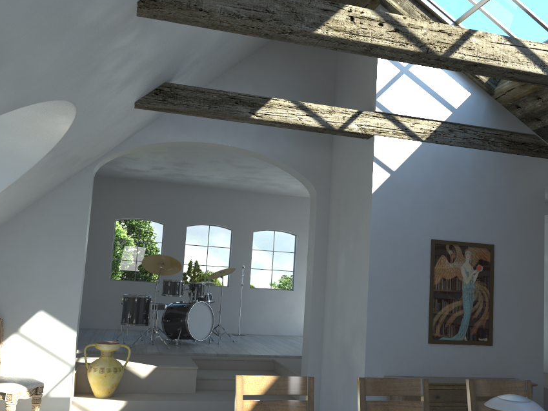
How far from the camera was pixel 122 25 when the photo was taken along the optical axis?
3509 millimetres

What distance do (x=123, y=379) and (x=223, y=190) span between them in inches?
223

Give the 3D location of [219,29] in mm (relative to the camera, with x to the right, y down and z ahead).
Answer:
(-343, -1104, 3629)

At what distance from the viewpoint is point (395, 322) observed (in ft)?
18.3

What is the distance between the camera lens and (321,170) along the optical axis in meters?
6.95

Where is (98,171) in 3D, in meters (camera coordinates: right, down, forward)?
(-3.29, -0.63, 10.86)

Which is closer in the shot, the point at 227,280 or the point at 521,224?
the point at 521,224

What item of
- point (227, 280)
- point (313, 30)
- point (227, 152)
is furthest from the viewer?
point (227, 280)

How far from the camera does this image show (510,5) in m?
5.36

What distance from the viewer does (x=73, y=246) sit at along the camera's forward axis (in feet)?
20.2

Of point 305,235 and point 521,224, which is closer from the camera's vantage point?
point 521,224

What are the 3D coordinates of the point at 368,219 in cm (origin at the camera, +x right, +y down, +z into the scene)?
(95, 14, 573)

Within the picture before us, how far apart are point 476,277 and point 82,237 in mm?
4179

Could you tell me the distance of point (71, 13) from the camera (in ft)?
9.64

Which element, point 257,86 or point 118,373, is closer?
point 118,373

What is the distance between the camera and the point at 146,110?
19.1 ft

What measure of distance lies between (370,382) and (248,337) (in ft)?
25.5

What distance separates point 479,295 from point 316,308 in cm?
187

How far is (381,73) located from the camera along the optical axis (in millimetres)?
5883

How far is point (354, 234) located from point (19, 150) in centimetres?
330

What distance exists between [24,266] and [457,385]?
451 centimetres

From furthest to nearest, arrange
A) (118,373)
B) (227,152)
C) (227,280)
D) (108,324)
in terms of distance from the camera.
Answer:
(227,280), (108,324), (227,152), (118,373)

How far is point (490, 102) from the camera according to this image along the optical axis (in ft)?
20.2
